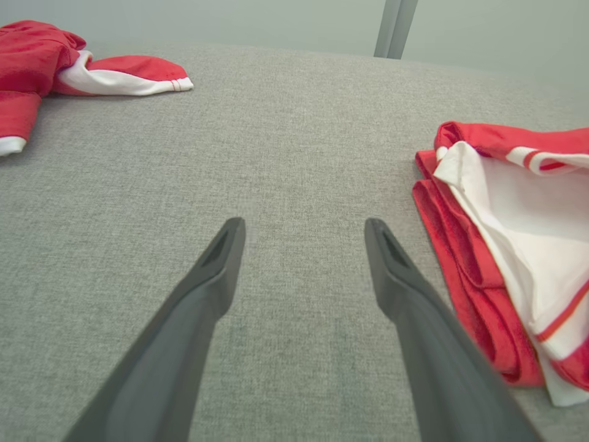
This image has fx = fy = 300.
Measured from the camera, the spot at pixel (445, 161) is 16.6cm away.
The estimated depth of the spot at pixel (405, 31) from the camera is 62.6cm.
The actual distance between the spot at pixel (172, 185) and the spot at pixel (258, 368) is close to 11.6cm.
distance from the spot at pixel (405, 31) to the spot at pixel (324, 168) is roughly 61.1cm
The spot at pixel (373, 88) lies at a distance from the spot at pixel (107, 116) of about 23.3cm.
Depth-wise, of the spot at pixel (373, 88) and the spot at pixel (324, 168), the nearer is the spot at pixel (324, 168).
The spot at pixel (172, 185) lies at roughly 18.1cm from the camera.
